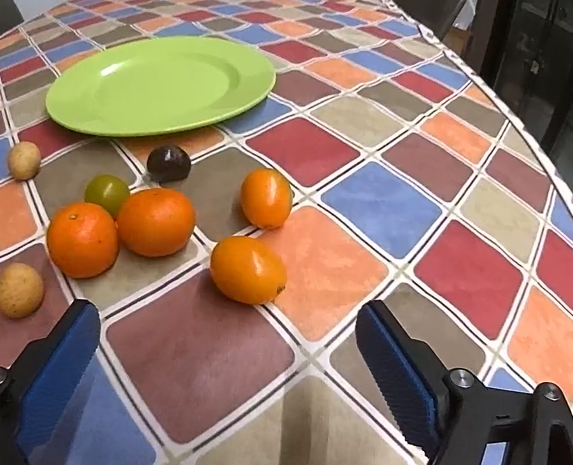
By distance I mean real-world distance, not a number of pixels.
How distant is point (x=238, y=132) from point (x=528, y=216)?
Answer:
0.251 metres
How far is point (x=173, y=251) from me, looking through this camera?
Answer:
0.176 metres
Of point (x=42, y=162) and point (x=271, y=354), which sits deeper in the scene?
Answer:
point (x=42, y=162)
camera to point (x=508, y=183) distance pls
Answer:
0.275 metres
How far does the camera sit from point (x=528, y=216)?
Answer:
0.248 metres
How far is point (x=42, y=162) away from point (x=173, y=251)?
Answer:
0.153 metres
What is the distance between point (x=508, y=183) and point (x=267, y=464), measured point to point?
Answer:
0.287 metres
